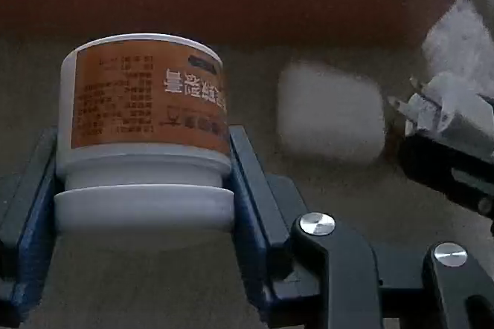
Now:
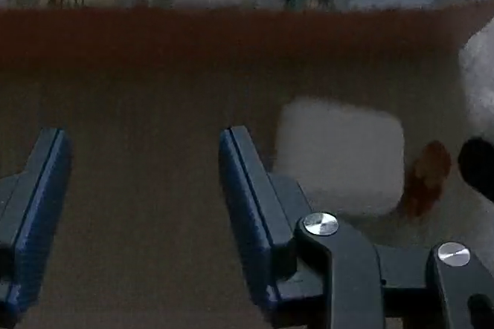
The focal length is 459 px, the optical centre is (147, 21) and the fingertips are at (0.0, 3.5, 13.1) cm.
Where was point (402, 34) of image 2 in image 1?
[374, 15]
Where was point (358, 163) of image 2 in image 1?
[345, 119]
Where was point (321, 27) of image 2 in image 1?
[308, 0]
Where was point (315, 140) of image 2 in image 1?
[307, 95]
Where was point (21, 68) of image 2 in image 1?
[58, 26]
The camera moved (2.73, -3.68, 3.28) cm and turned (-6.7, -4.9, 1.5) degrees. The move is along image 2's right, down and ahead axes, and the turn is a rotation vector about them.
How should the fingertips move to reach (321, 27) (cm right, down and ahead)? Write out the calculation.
Match in image 1: (308, 0)
Lens distortion: small
Without the rotation = (308, 0) rotated by (6.7, 4.9, -1.5) degrees = (355, -61)
Disparity in y = -61 − 27 = -88 px
Pixels from centre = -61 − 21 = -82 px
Depth = (focal length × move down − pixels from centre × move ahead) / disparity = (459 × (-3.68) − (-82) × 3.28) / (-88) = (-1689.12 − (-268.96)) / (-88) = -1420.16 / (-88) = 16.1 cm
Right of the camera ≈ 6.4 cm
Down from the camera ≈ 0.2 cm
Offset = (right, down, depth) − fingertips = (6.4, 0.2, 16.1) − (0.0, 3.5, 13.1) = (6.4, -3.3, 3.0) cm
Is that point where the fingertips would close? no
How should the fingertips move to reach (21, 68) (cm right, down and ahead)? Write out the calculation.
Match in image 1: (58, 26)
Lens distortion: small
Without the rotation = (58, 26) rotated by (6.7, 4.9, -1.5) degrees = (97, -26)
Disparity in y = -26 − 68 = -94 px
Pixels from centre = -26 − 21 = -47 px
Depth = (focal length × move down − pixels from centre × move ahead) / disparity = (459 × (-3.68) − (-47) × 3.28) / (-94) = (-1689.12 − (-154.16)) / (-94) = -1534.96 / (-94) = 16.3 cm
Right of the camera = (x − centre x) × depth / focal length = (21 − 147) × 16.3 / 459 = -4.5 cm
Down from the camera = (y − centre y) × depth / focal length = (68 − 21) × 16.3 / 459 = 1.7 cm
Offset = (right, down, depth) − fingertips = (-4.5, 1.7, 16.3) − (0.0, 3.5, 13.1) = (-4.5, -1.8, 3.2) cm
Is that point where the fingertips would close? no
